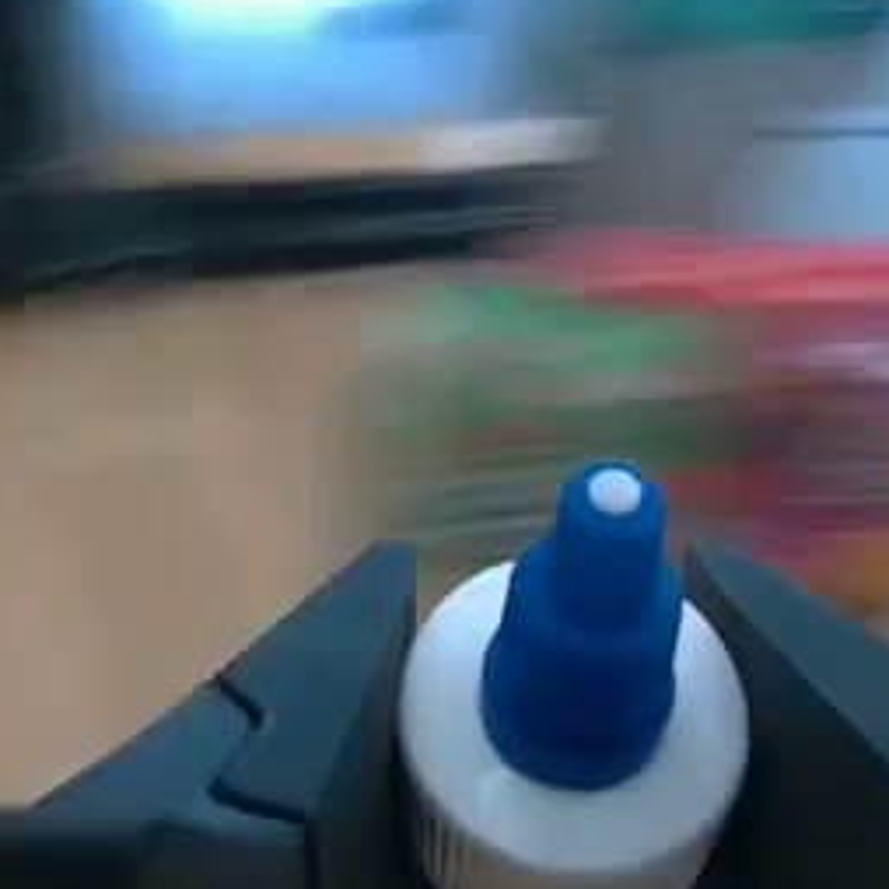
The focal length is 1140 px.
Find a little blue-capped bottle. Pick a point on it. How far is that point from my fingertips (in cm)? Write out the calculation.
Where the fingertips would meet: at (572, 584), depth ≈ 10.9 cm
Little blue-capped bottle: at (572, 701), depth ≈ 7.5 cm
Forward = object depth - fingertip depth = 7.5 - 10.9 = -3.4 cm
Right of the fingertips ≈ -0.3 cm
Down from the fingertips ≈ 0.2 cm
Straight-line distance = √(forward² + right² + down²) = √((-3.4)² + (-0.3)² + 0.2²) = 3.4 cm
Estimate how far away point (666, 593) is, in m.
0.075
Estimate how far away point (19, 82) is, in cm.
48.4
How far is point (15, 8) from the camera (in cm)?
46.8
